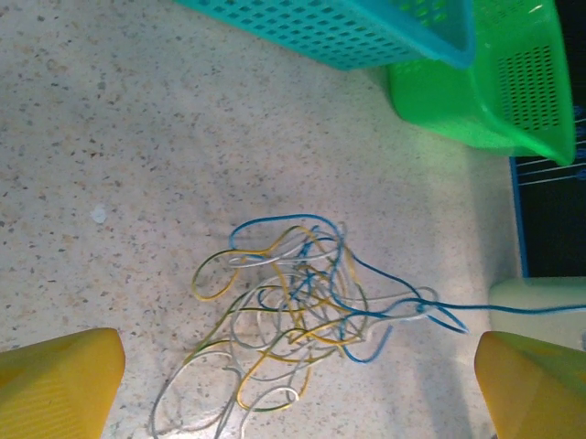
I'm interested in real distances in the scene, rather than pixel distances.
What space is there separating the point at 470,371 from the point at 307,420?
27.5 cm

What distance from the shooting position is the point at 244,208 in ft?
0.802

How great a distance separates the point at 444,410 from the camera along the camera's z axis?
1.267 ft

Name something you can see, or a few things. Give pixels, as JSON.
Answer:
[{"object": "cables", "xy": [293, 312]}]

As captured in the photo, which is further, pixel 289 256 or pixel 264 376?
pixel 289 256

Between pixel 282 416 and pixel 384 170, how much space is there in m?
0.240

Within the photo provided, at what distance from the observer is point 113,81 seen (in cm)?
19.7

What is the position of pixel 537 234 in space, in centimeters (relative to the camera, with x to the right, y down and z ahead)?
(44.0, 2.8, 63.6)

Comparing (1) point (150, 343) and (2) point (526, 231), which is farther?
(2) point (526, 231)

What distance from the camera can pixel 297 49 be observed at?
0.926 ft

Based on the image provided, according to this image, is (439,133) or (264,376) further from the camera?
(439,133)

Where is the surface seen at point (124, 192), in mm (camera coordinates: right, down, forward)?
(-92, -15, 195)

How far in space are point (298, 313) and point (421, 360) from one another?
182 mm

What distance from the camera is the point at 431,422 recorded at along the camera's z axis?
0.367 m

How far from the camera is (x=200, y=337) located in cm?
21.4

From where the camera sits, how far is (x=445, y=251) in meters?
0.426

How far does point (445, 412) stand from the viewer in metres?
0.387

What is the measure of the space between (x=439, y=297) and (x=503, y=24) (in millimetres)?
449
